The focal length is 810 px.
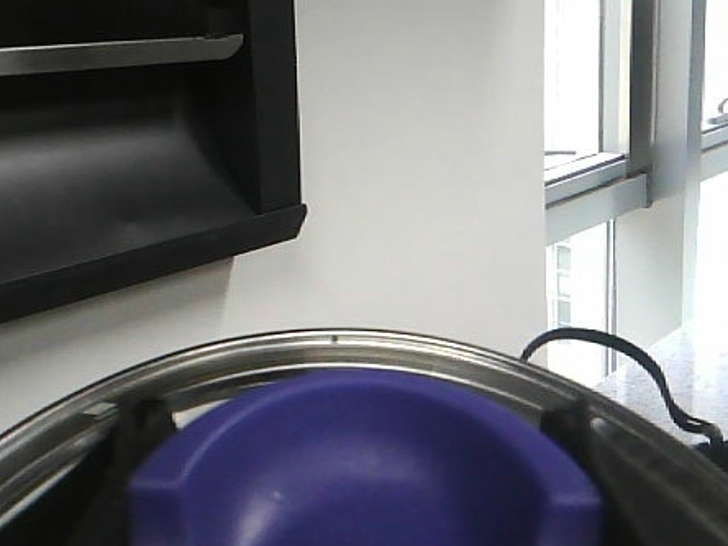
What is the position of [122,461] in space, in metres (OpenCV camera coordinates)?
(-0.029, 0.023, 0.099)

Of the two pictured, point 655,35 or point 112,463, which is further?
point 655,35

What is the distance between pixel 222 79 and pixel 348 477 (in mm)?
394

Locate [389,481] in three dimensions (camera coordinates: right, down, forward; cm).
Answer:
(0.3, 2.7, 10.5)

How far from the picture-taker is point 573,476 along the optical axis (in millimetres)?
98

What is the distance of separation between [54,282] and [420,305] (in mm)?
354

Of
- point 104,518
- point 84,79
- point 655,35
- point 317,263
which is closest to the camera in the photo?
point 104,518

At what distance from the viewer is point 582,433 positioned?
10.8 centimetres

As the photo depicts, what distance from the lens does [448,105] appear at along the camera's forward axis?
0.67 metres

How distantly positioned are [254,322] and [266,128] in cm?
16.1

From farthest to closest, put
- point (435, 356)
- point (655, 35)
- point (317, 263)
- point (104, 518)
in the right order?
point (655, 35) → point (317, 263) → point (435, 356) → point (104, 518)

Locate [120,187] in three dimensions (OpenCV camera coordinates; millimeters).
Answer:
(-134, -47, 444)

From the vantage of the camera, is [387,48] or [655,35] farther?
[655,35]

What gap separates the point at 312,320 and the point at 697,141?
1.37 meters

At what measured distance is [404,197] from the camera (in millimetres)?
654

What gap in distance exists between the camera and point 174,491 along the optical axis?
0.10 m

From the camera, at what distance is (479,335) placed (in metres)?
0.76

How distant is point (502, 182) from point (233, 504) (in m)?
0.67

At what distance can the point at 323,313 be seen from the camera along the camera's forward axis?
0.62 m

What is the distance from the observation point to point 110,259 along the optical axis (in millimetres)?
425

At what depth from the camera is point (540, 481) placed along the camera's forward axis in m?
0.10

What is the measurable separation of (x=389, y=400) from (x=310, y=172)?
0.48 m

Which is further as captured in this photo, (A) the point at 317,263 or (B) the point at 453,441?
(A) the point at 317,263
